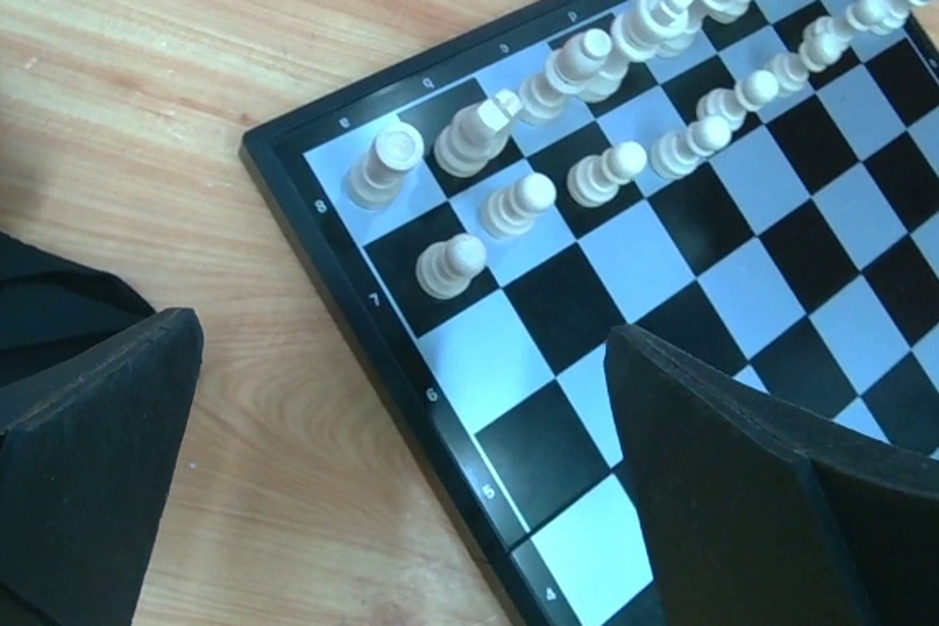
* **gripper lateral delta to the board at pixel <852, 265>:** Right 16.1 centimetres
